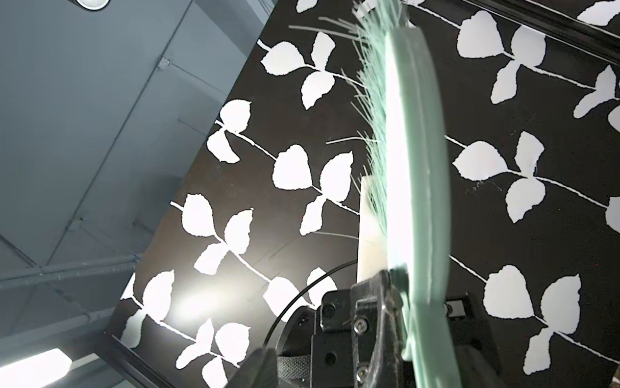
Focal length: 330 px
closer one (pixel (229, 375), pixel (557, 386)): pixel (557, 386)
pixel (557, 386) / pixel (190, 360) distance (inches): 29.2
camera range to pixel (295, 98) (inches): 29.5
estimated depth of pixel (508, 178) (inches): 24.1
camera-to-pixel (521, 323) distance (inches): 23.4
